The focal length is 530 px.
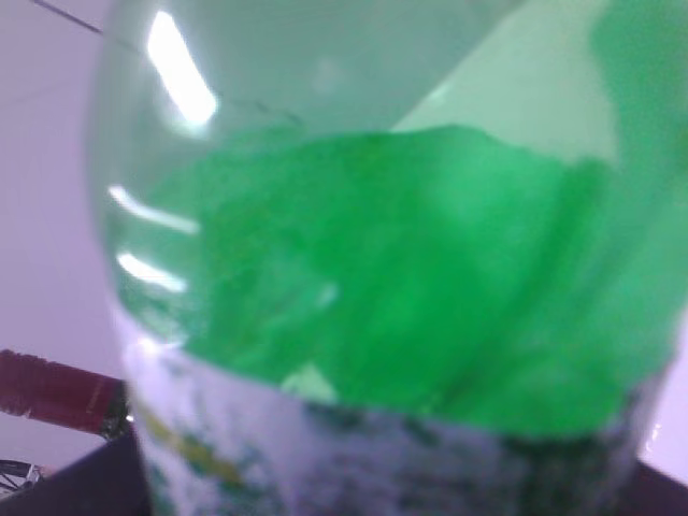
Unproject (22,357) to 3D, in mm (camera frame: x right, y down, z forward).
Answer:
(-181, 64, 296)

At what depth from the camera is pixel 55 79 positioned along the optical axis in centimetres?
38.9

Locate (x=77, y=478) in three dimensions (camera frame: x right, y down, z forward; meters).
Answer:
(-0.034, 0.030, 0.068)

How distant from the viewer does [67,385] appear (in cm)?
30.1

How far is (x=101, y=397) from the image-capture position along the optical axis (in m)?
0.309

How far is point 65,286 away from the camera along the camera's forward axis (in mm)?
457

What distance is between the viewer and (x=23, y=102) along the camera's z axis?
395mm

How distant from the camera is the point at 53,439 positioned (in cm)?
51.7

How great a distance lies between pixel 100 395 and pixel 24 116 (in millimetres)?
227

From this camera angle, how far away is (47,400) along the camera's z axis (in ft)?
0.957

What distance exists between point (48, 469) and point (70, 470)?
0.564 meters

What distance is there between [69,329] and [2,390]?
20.1 centimetres

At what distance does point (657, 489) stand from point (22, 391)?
0.311 metres

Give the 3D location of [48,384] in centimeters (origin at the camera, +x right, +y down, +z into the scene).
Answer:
(-16.6, 7.8, 29.5)

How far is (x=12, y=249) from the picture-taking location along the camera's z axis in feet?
1.437

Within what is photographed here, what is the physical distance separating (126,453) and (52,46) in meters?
0.393

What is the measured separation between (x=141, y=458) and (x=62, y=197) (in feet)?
1.347

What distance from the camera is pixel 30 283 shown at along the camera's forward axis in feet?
1.484
